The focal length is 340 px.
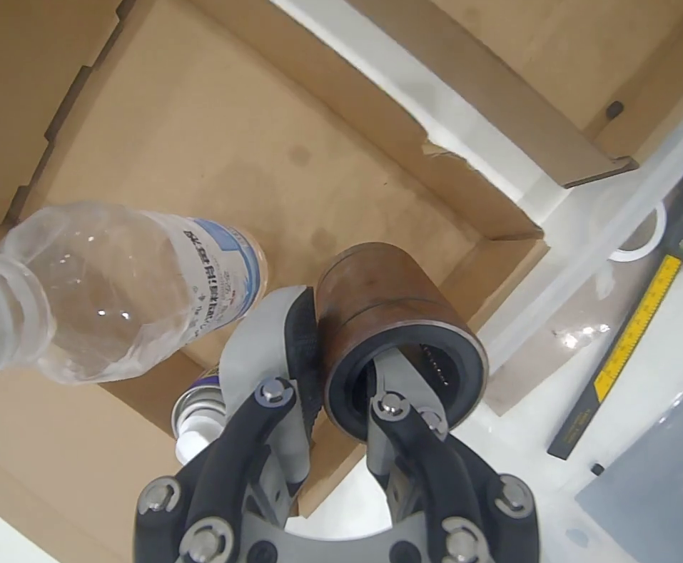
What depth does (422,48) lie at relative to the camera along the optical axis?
8.11 inches

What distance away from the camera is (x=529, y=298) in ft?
0.494

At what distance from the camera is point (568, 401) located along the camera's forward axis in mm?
243

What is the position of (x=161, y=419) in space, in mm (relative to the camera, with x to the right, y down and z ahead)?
(-110, 84, 197)

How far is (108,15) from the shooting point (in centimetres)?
21.8

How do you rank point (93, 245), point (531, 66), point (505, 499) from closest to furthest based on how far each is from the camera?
1. point (505, 499)
2. point (93, 245)
3. point (531, 66)

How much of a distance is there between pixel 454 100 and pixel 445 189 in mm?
63

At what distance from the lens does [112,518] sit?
0.255 meters

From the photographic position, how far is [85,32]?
8.46 inches

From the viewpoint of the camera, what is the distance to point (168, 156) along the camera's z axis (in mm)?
239

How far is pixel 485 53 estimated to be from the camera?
0.165m

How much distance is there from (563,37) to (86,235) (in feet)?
0.926

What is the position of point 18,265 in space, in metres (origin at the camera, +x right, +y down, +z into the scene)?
(-0.084, -0.005, 0.084)

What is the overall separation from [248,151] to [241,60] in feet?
0.186

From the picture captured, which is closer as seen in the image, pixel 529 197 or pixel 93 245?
pixel 93 245

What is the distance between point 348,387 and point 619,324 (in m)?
0.230

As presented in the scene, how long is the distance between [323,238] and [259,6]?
12.8 cm

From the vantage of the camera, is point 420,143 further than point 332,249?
No

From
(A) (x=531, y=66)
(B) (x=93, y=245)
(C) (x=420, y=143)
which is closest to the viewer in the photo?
(B) (x=93, y=245)

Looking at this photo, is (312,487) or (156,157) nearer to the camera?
(312,487)

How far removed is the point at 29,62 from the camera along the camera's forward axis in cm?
20.1

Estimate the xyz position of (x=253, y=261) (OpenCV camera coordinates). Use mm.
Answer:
(-53, -12, 210)

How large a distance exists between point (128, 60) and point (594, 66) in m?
0.305
